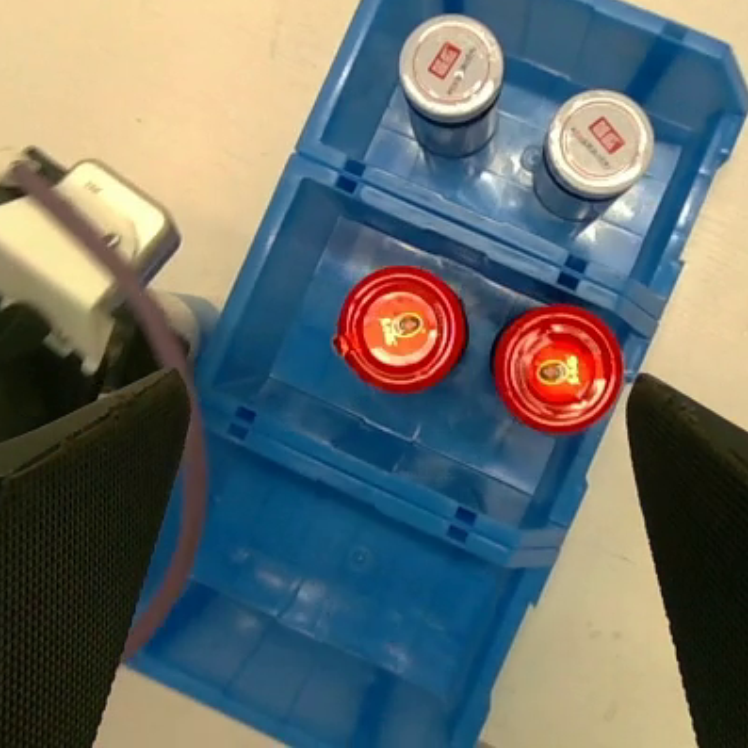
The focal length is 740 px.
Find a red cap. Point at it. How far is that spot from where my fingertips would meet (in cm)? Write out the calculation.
Where the fingertips would meet: pixel (404, 389), depth ≈ 14.9 cm
Red cap: pixel (404, 332), depth ≈ 38.4 cm
Forward = object depth - fingertip depth = 38.4 - 14.9 = 23.5 cm
Right of the fingertips ≈ -1.0 cm
Down from the fingertips ≈ -0.3 cm
Total distance = √(forward² + right² + down²) = √(23.5² + (-1.0)² + (-0.3)²) = 23.5 cm
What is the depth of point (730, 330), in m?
0.510
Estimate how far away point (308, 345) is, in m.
0.523
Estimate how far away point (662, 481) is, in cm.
12.6
